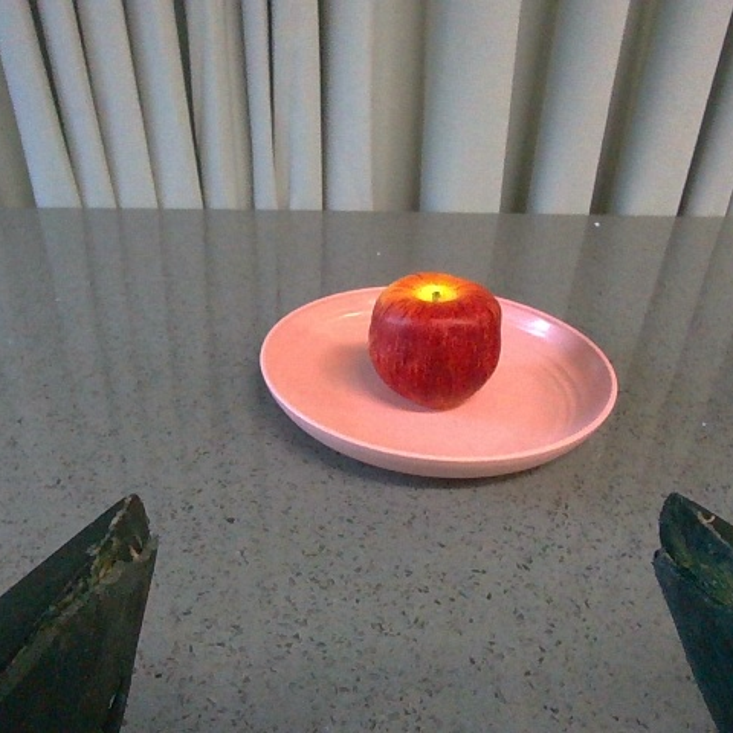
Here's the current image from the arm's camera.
Along the camera axes (x right, y down, z forward), how far is the apple from the camera in each direction? Give signed values in centimetres.
[4.8, -2.7, 30.3]

